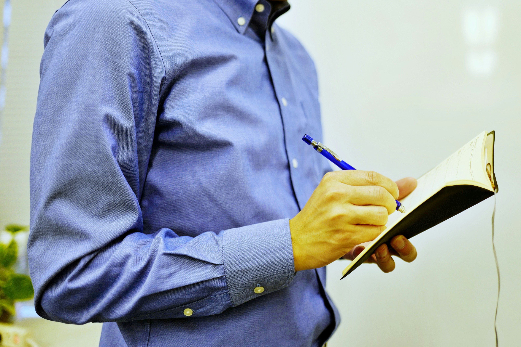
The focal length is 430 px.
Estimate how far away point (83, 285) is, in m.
0.36
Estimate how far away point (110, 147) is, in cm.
36.4
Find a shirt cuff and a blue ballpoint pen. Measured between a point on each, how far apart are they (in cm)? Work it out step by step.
Shirt cuff: pixel (258, 259), depth ≈ 39.0 cm
Blue ballpoint pen: pixel (338, 162), depth ≈ 46.2 cm
Offset across the image ≈ 12.6 cm
Depth offset = 46.2 - 39.0 = 7.2 cm
Distance = sqrt(offset across the image^2 + depth offset^2) = sqrt(12.6^2 + 7.2^2) = 14.5 cm
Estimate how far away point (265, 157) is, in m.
0.48
